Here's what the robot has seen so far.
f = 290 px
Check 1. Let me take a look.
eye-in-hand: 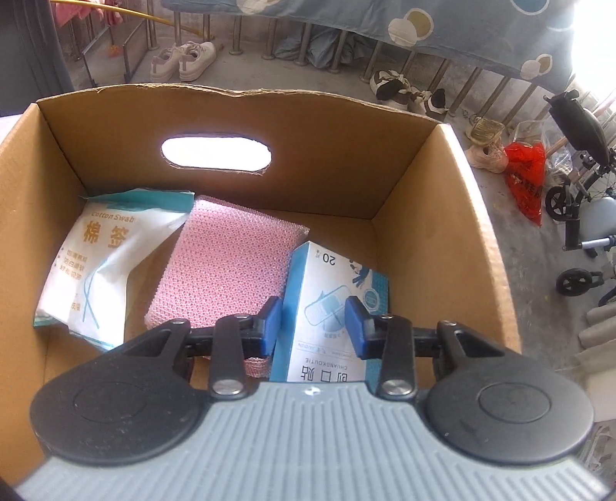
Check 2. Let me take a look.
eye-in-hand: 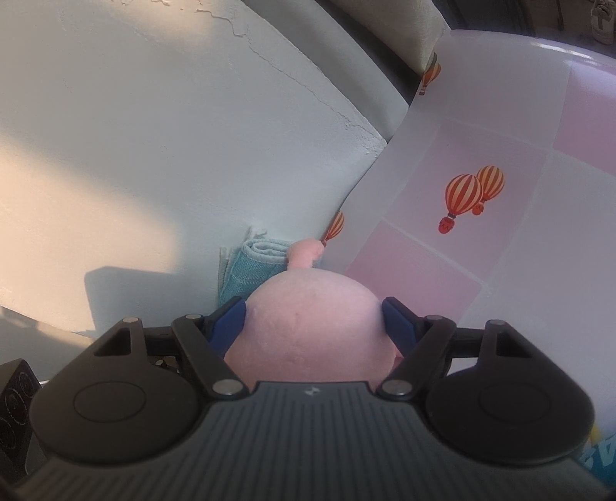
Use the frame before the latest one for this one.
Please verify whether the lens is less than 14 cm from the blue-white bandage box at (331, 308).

Nope

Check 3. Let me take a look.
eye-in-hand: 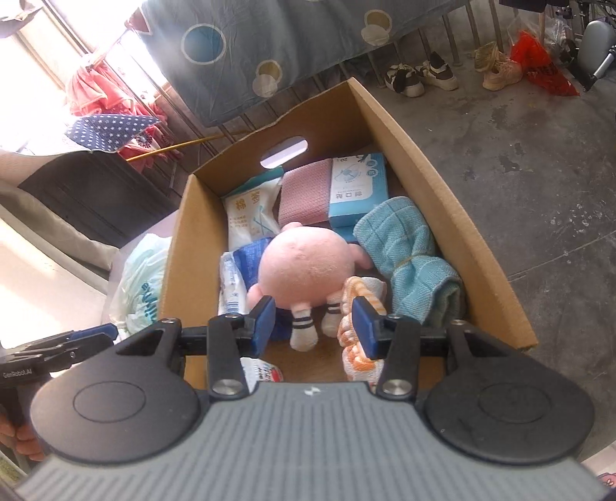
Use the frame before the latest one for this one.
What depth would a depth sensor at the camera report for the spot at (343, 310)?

~11.8 cm

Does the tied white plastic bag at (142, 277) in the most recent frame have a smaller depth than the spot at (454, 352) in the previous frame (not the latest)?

Nope

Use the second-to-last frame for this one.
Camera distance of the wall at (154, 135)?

~15.5 cm

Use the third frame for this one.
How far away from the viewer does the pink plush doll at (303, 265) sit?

~28.0 cm

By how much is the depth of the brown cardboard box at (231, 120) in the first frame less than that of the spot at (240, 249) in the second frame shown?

7.5 cm

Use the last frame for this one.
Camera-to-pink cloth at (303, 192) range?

~41.2 cm

